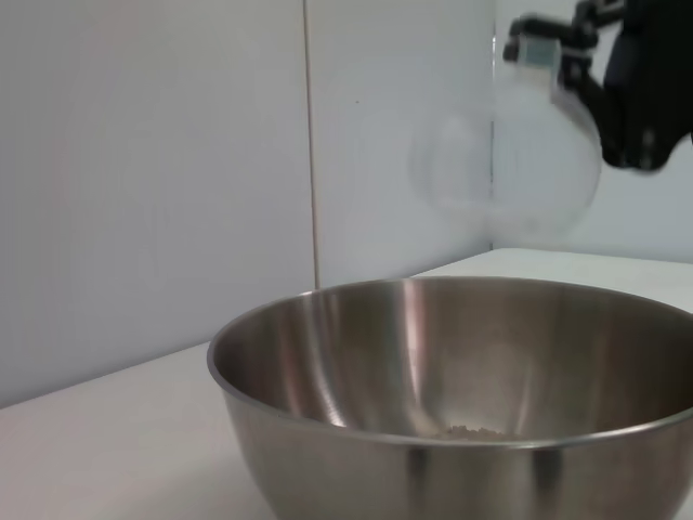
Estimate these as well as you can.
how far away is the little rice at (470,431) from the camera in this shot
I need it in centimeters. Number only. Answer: 36.8
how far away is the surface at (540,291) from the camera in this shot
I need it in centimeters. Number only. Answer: 36.7
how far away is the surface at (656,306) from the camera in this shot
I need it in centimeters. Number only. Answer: 31.3
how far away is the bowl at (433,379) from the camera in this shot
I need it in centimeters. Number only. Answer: 37.9
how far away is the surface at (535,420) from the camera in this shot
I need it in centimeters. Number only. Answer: 35.3
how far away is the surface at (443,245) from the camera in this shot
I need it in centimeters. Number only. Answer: 88.7
